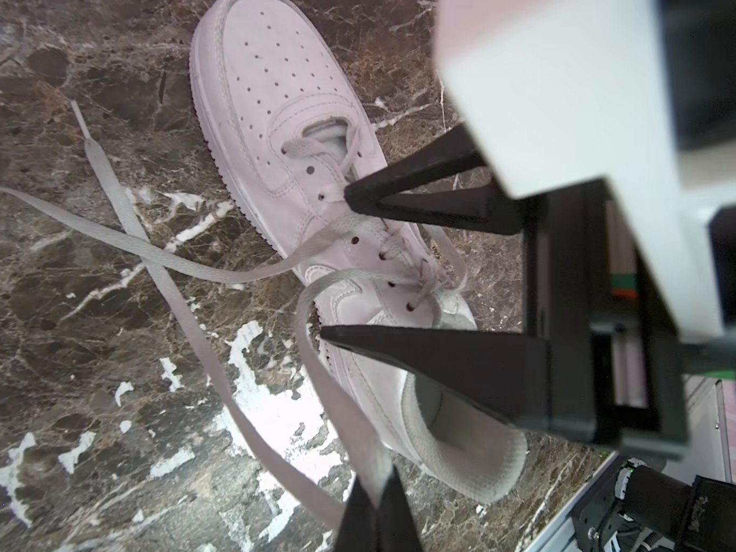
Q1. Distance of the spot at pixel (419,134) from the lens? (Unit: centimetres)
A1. I'd estimate 29.3 cm.

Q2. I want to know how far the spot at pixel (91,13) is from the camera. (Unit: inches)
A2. About 7.6 in from the camera.

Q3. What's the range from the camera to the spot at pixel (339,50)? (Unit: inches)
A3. The depth is 10.2 in.

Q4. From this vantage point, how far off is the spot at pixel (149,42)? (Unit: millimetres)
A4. Somewhere near 206 mm.

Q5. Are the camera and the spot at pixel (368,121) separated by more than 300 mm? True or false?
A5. false

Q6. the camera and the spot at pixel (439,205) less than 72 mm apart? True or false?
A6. false

